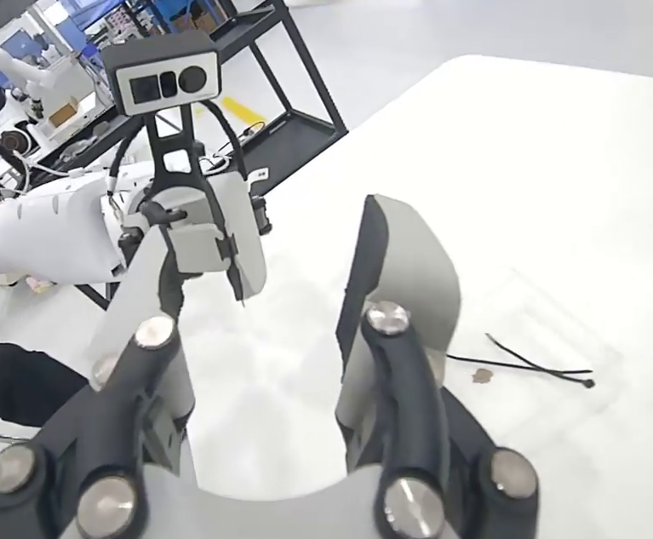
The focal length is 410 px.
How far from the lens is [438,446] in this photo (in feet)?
0.233

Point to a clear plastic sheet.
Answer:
(555, 330)

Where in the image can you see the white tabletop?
(640, 205)

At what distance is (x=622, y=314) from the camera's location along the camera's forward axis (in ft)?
1.016

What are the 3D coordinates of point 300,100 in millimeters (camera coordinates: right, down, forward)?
(-162, -865, 2149)

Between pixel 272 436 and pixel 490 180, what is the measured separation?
32.6 cm

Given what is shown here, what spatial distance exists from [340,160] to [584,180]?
0.300 m

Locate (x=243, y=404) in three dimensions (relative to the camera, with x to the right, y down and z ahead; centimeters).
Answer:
(-8.3, 13.2, 39.2)

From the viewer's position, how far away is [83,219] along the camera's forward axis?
1.113 feet

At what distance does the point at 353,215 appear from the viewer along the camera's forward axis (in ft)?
1.624

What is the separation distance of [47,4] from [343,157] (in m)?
4.589

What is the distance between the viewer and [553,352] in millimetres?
312

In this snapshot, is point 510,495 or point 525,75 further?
point 525,75

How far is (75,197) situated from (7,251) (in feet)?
0.290

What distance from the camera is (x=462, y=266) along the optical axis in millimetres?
388

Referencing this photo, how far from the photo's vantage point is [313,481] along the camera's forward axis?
1.059 feet

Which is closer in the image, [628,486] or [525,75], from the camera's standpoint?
[628,486]

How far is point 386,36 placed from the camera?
2.422 metres

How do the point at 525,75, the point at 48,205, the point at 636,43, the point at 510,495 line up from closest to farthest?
the point at 510,495, the point at 48,205, the point at 525,75, the point at 636,43
